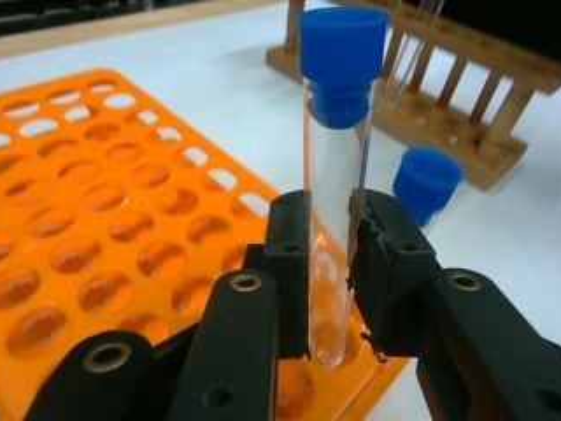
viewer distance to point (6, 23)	174.2 cm
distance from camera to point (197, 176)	18.3 cm
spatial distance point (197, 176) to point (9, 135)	9.8 cm
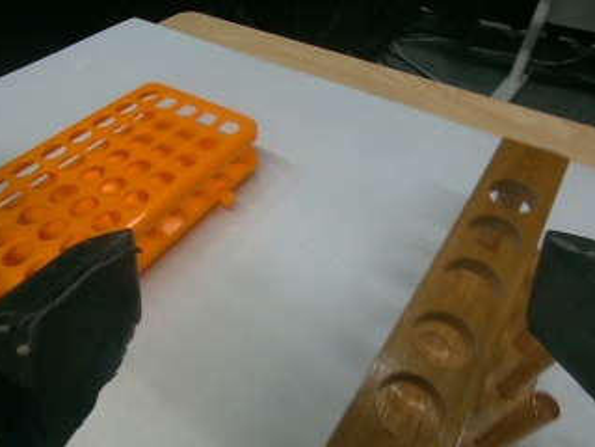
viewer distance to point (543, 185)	20.1 cm
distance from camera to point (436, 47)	181.7 cm
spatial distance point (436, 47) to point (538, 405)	195.3 cm
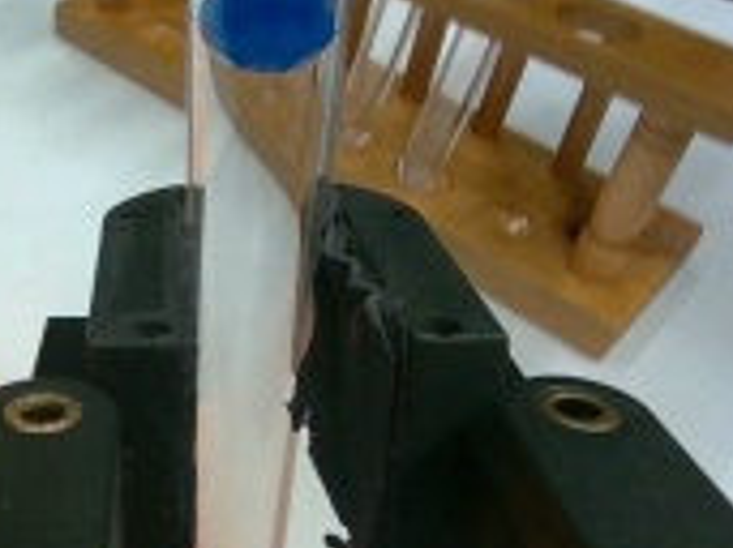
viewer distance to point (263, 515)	9.6 cm
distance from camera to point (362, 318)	8.4 cm
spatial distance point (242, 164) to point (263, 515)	4.0 cm
